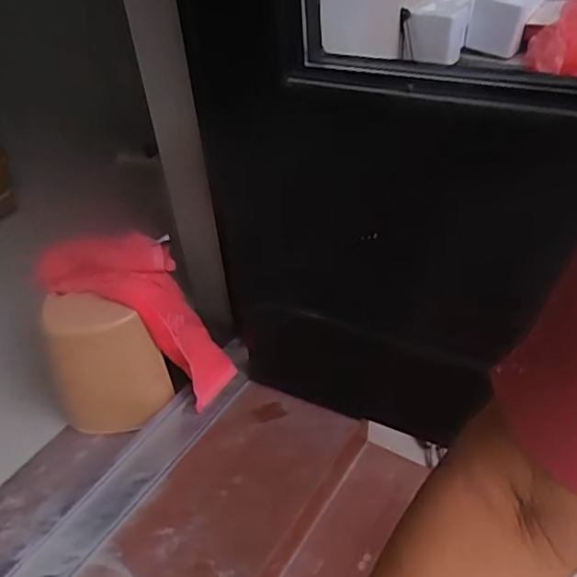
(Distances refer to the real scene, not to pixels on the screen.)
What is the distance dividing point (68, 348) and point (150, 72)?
0.50m

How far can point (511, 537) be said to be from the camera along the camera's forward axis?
0.28m

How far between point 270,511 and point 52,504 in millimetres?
384

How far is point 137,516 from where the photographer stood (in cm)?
97.2

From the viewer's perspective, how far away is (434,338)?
2.901 feet

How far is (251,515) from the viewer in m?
1.00

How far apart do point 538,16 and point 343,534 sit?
1.21 m

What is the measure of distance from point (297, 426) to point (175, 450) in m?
0.23

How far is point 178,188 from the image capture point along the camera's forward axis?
1158 millimetres

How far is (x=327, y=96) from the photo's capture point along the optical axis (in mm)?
714

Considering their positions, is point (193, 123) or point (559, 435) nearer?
point (559, 435)

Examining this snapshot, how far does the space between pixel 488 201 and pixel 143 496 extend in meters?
0.76

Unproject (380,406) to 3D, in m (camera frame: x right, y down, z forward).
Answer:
(0.165, 0.212, 1.042)

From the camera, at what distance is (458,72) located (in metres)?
0.68

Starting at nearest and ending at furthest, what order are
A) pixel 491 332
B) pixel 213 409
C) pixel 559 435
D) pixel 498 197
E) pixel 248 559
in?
1. pixel 559 435
2. pixel 498 197
3. pixel 491 332
4. pixel 248 559
5. pixel 213 409

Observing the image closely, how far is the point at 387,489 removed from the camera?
1.14 meters

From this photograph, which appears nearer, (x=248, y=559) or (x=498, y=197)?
(x=498, y=197)

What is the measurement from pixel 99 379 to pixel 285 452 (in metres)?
0.37

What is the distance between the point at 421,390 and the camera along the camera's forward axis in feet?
3.32

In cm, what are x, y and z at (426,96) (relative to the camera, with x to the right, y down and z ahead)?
(15.9, -22.0, 66.7)

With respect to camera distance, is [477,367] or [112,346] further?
[112,346]

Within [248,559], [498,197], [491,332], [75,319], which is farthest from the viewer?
[75,319]

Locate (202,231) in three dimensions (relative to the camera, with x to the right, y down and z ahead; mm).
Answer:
(-182, -120, 1230)
